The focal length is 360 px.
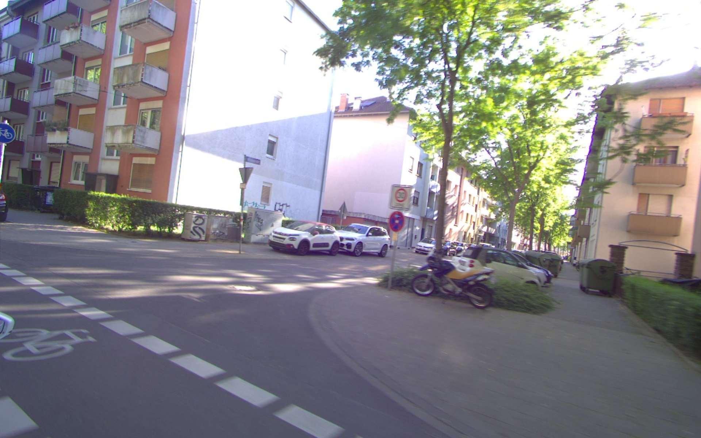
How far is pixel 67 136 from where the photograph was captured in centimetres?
1960

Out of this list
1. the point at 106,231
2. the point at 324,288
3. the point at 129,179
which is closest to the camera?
the point at 324,288

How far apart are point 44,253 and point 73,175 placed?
55.8 ft

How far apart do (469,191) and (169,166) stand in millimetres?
44884

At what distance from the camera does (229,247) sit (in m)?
14.8

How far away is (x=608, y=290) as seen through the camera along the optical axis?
14519 millimetres

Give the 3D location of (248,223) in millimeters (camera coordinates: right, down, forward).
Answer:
(-4963, -239, 17161)

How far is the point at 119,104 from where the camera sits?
70.6 feet

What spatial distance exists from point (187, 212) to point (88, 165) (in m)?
10.9

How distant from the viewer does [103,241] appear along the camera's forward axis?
11374 millimetres

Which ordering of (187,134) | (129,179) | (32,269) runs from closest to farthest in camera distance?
(32,269) → (187,134) → (129,179)

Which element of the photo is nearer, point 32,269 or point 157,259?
point 32,269

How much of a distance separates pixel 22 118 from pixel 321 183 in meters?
23.3

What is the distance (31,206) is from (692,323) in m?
25.8

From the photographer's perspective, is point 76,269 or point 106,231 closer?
point 76,269

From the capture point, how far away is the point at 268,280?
9064 millimetres

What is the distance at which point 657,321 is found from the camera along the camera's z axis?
7884 millimetres

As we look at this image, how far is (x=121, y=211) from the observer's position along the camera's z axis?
13217 mm

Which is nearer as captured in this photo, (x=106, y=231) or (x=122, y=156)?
(x=106, y=231)

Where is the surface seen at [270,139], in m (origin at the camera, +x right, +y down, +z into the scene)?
(-4.97, -5.26, 22.06)

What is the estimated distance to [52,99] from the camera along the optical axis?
22.1m

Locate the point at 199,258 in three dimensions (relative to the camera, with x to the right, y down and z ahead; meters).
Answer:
(-4.64, 0.86, 10.94)

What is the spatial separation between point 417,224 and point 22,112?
33.6m
